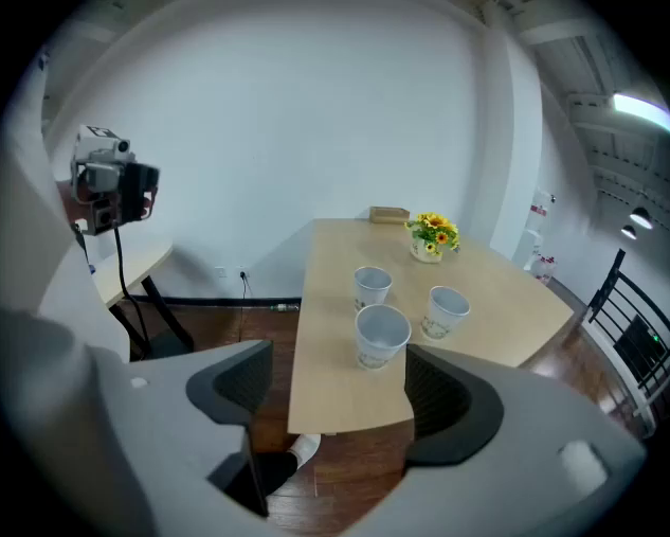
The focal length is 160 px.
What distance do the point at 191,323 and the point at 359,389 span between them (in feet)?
5.362

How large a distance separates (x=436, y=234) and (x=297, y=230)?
2.754ft

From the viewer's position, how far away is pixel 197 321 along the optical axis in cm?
113.4

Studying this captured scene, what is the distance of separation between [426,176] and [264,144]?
1.032m

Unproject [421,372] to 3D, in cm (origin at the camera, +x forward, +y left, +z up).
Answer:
(6.5, -4.2, -5.1)

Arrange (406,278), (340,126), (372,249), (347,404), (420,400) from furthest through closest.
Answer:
(340,126) → (372,249) → (406,278) → (347,404) → (420,400)

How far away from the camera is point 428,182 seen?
92.2cm

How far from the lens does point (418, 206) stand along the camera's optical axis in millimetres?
1007

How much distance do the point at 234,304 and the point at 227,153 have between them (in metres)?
1.198

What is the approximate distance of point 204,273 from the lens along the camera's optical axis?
3.696 ft

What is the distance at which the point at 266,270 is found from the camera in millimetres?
1172

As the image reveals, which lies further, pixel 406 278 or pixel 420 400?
pixel 406 278

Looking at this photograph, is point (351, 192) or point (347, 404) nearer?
point (347, 404)

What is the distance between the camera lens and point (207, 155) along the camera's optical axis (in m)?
0.702

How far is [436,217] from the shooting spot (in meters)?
0.479

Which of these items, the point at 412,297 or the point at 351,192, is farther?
the point at 351,192

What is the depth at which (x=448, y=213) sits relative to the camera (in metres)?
1.042

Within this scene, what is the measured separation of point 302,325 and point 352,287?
0.166 meters

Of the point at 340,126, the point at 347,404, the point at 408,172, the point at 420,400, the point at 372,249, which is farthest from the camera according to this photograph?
the point at 408,172

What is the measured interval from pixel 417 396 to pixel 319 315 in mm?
275

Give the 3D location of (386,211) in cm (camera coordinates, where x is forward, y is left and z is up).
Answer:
(91.4, -31.5, 34.7)

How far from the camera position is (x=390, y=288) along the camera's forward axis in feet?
1.336

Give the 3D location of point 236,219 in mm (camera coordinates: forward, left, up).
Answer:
(948, 659, 326)
